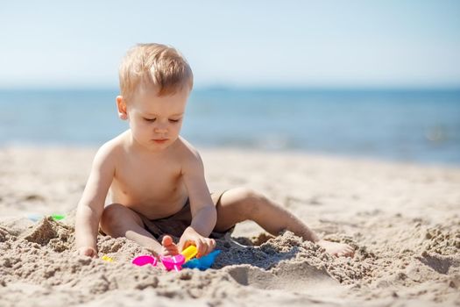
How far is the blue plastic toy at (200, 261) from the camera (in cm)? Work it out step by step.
Endpoints: (182, 267), (221, 251)
True size ≈ 18.3 cm
Size in the image = √((221 − 182)² + (267 − 251)²) = 42 px
Focal length ≈ 500 px
Distance = focal length × true size / size in the image = 500 × 18.3 / 42 = 217.9 cm
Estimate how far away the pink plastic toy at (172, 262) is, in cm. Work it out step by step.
Endpoints: (160, 260), (185, 260)
True size ≈ 10.5 cm
Size in the image = 185 − 160 = 25 px
Distance = focal length × true size / size in the image = 500 × 10.5 / 25 = 210.0 cm
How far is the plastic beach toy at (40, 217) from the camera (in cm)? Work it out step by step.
Endpoints: (28, 218), (64, 217)
True size ≈ 23.6 cm
Size in the image = √((64 − 28)² + (218 − 217)²) = 36 px
Distance = focal length × true size / size in the image = 500 × 23.6 / 36 = 327.8 cm
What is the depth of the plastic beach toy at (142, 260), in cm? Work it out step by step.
Endpoints: (131, 260), (157, 259)
True size ≈ 11.4 cm
Size in the image = √((157 − 131)² + (260 − 259)²) = 26 px
Distance = focal length × true size / size in the image = 500 × 11.4 / 26 = 219.2 cm
